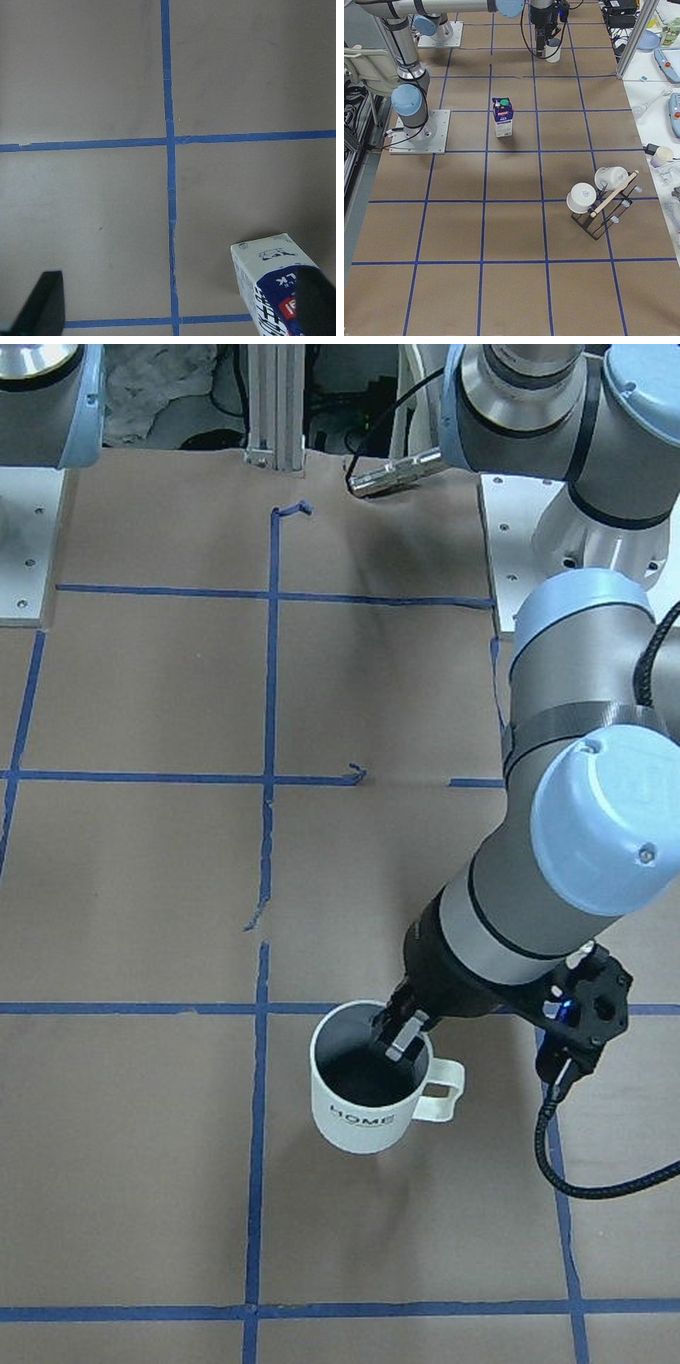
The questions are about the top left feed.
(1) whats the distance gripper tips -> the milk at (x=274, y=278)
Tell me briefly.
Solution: Around 254mm, I'd say.
